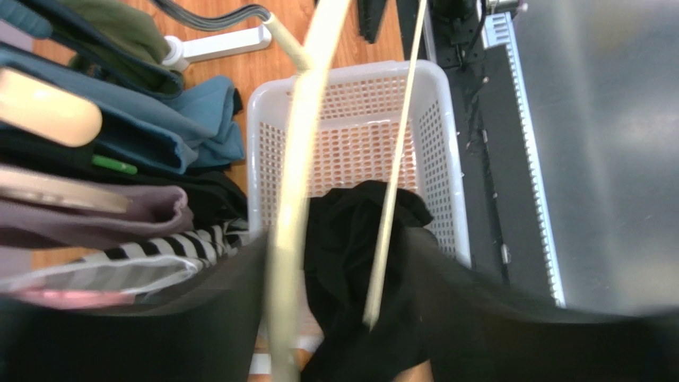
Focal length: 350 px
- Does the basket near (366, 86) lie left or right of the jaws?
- Right
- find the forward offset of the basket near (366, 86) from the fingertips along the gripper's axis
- Approximately 33.4 centimeters
